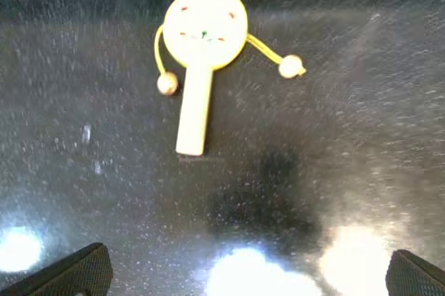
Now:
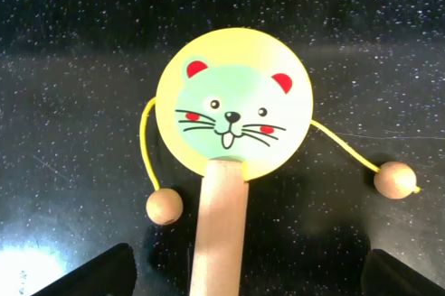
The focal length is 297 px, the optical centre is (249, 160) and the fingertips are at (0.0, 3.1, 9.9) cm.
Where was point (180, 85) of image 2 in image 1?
[177, 16]
